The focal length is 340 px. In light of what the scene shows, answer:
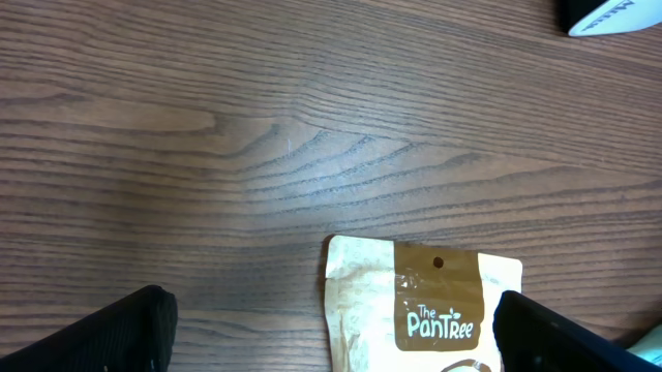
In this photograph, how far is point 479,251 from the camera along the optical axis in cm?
24.8

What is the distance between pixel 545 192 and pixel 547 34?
12.3 cm

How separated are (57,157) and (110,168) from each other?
28 millimetres

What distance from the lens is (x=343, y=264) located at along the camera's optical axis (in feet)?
0.70

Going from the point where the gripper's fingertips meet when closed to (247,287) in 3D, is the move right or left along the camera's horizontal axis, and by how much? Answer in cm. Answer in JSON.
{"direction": "left", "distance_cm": 5.3}

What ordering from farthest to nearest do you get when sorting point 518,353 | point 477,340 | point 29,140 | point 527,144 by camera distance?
1. point 527,144
2. point 477,340
3. point 29,140
4. point 518,353

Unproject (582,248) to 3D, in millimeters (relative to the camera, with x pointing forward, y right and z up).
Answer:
(268, 202, -50)

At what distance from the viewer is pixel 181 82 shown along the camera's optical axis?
0.668 ft

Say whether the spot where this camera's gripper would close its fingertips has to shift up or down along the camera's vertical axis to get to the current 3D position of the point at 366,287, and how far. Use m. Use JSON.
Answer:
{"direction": "down", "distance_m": 0.029}

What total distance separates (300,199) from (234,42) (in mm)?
108

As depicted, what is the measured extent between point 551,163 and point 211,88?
25.6 centimetres

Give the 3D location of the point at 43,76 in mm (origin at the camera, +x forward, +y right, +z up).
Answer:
(188, -163, 62)

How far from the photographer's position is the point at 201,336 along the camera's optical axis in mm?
208

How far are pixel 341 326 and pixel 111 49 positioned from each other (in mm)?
216

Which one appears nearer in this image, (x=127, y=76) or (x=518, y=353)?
(x=518, y=353)

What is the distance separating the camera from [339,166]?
22.5cm

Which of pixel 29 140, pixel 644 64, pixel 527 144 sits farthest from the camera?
pixel 644 64

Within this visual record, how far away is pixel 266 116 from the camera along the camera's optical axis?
21.5cm

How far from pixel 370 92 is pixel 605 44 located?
0.21 meters

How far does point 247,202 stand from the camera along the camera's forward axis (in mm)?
213

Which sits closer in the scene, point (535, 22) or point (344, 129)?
point (344, 129)

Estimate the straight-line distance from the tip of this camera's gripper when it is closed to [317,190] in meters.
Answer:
0.13

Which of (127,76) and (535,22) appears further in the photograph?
(535,22)

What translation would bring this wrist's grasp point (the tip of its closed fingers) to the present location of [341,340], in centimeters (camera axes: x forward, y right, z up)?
(12.0, 0.7, -6.5)

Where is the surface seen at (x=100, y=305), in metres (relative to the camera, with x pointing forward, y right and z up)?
(0.196, -0.136, -0.070)

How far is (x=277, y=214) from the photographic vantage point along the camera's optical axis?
21.7cm

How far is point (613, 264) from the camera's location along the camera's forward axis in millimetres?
275
